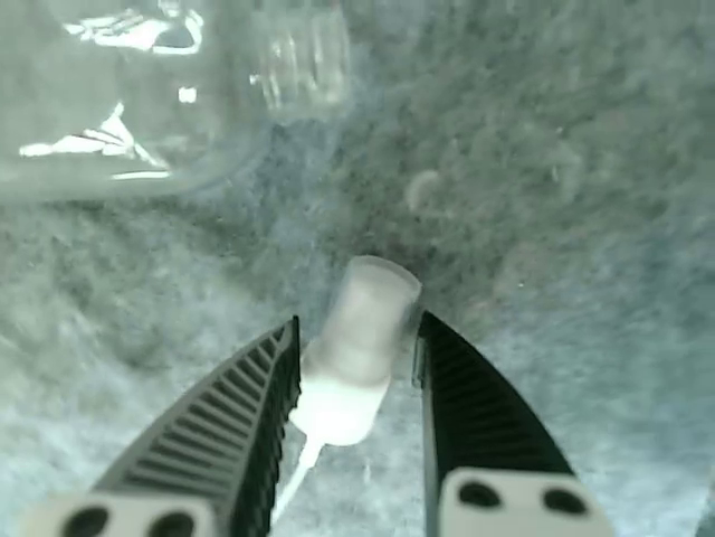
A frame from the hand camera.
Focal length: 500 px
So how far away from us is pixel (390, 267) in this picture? 123 millimetres
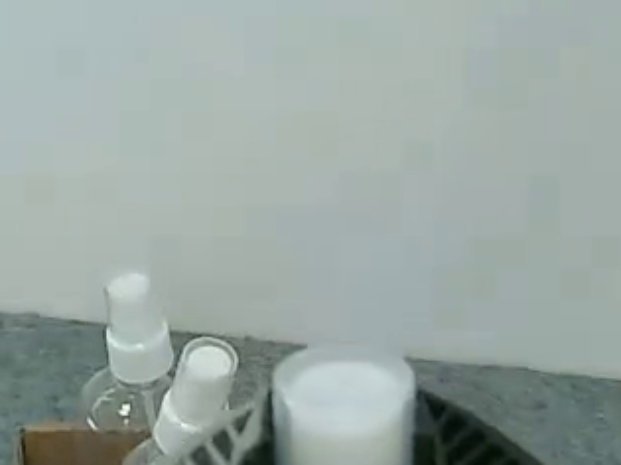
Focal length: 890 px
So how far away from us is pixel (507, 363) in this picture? 637 millimetres
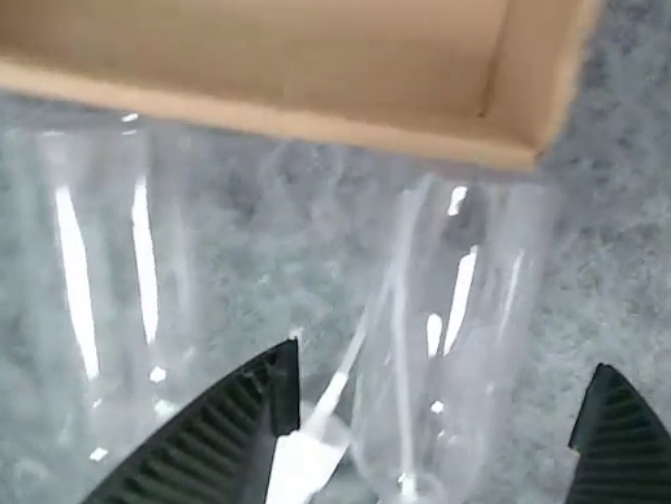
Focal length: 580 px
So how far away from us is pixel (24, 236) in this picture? 177 millimetres
